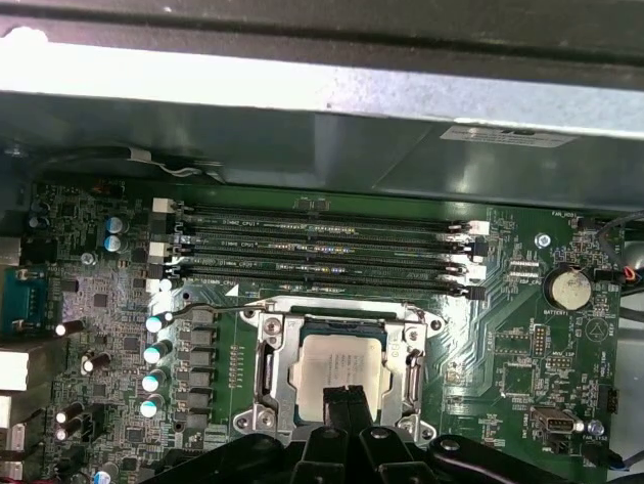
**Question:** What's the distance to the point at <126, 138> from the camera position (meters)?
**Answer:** 0.140 meters

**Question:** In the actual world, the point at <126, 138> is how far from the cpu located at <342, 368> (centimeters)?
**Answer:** 13.6 centimeters

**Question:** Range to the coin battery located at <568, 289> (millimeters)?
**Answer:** 201 millimeters

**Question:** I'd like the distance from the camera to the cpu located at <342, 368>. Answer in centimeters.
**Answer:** 19.6 centimeters

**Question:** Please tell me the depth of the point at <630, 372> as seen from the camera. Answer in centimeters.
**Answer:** 22.2 centimeters

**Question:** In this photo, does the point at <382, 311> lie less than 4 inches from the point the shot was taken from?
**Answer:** no

